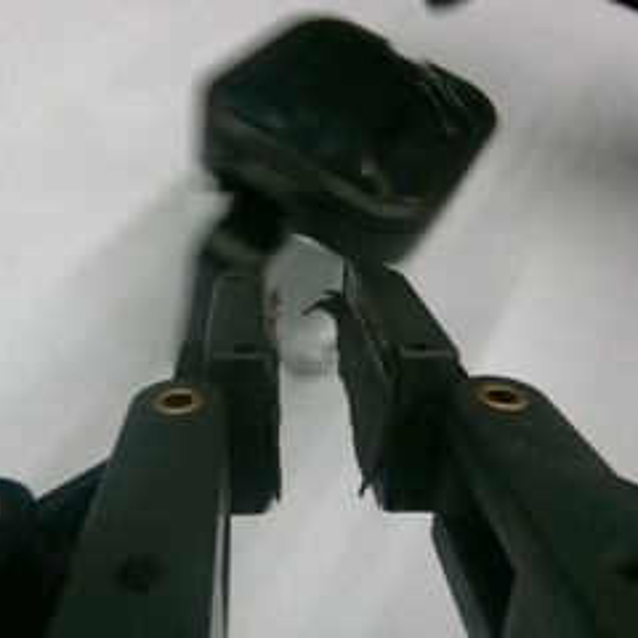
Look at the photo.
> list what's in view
Two black gripper fingers, a blurry black rounded-square object, a small translucent whitish item and a pale surface.
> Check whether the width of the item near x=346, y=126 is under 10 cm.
yes
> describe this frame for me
A black gripper with worn jaw pads points at a pale surface, with a blurry dark boxy object with rounded corners and a small clear or whitish item just beyond the jaws.
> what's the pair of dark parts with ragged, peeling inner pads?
the gripper's jaws
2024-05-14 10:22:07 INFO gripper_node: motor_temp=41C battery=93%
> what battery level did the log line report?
The battery was at 93%.
